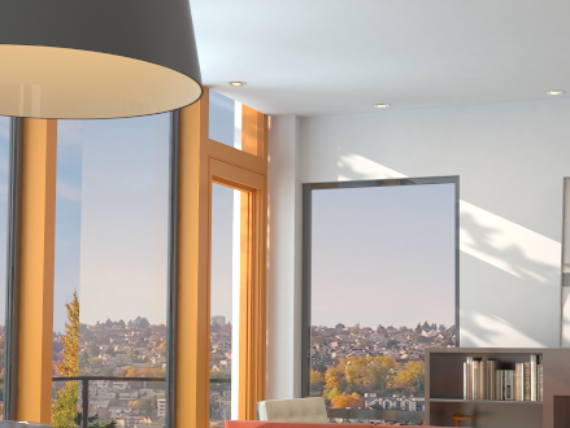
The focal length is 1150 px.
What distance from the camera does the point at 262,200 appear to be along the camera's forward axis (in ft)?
32.2

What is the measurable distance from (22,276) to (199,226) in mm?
2034

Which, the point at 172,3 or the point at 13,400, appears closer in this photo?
the point at 172,3

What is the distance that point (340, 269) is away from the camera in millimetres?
9829

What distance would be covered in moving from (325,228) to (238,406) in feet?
5.60

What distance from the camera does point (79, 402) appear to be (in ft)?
24.6

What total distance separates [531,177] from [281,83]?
7.08 feet

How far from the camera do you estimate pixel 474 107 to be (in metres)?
9.44

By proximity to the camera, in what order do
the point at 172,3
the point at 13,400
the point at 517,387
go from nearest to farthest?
the point at 172,3
the point at 13,400
the point at 517,387

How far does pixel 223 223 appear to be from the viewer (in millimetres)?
9339

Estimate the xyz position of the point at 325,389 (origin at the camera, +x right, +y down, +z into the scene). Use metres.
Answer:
(0.34, 1.50, 9.77)

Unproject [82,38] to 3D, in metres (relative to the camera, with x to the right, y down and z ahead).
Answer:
(-0.31, -0.26, 1.76)

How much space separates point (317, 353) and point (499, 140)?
7.75ft

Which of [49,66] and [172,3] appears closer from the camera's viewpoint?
[172,3]

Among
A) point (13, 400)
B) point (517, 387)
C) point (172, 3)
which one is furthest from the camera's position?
point (517, 387)

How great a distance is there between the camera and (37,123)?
7003 mm

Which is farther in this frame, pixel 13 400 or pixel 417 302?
pixel 417 302

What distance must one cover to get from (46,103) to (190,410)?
21.4 feet

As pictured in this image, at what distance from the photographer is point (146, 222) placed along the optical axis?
27.5 ft

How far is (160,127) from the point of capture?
28.3ft

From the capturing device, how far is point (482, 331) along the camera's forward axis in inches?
362

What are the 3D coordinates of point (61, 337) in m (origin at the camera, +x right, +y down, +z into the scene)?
(-1.42, 0.79, 7.35)

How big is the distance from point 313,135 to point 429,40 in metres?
2.61
